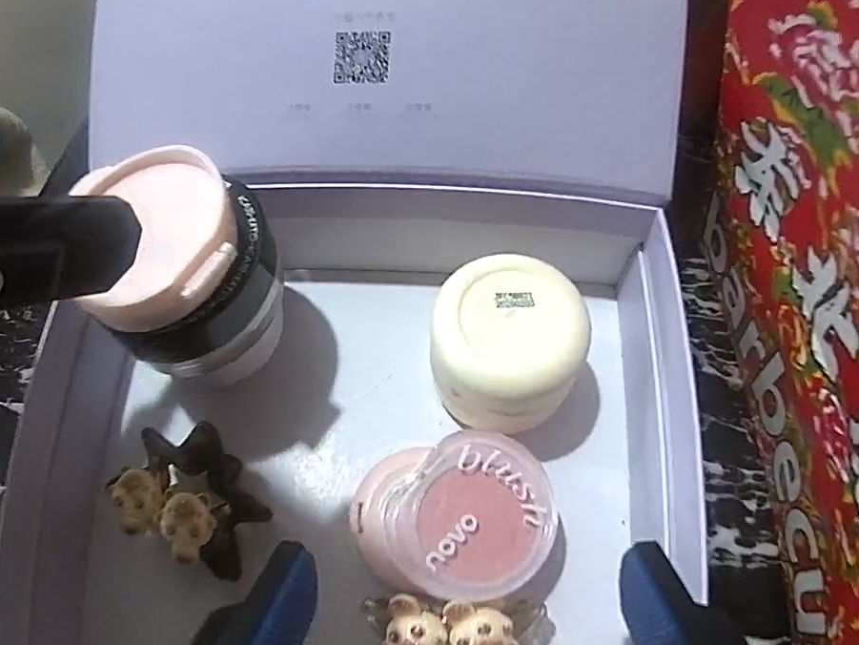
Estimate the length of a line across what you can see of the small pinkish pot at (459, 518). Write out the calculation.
Physical span ≈ 6.3 cm
Edge pixels: (362, 553), (551, 491)
Span in the image = √((551 − 362)² + (553 − 491)²) = 199 px
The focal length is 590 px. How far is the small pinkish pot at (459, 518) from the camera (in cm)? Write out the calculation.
Distance from the camera = focal length × physical span ÷ span in the image = 590 × 6.3 ÷ 199 = 18.7 cm
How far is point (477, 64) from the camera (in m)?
0.17
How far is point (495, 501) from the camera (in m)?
0.18
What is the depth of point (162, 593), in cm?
19.2
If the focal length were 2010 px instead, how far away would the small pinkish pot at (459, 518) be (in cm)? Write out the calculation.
Distance from the camera = focal length × physical span ÷ span in the image = 2010 × 6.3 ÷ 199 = 63.6 cm
